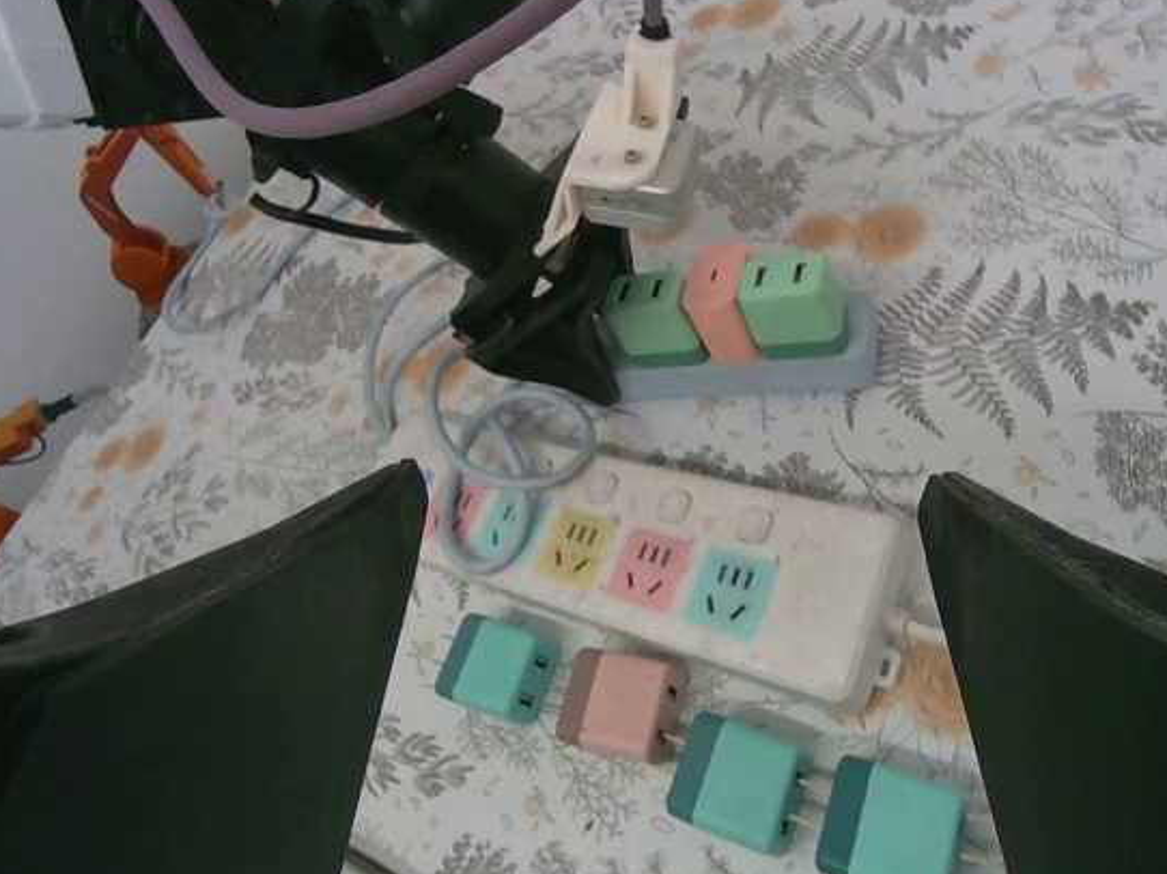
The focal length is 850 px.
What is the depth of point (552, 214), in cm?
35.5
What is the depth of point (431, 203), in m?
0.362
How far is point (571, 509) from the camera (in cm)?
41.5
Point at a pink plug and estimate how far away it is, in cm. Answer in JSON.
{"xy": [711, 285], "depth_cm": 39.7}
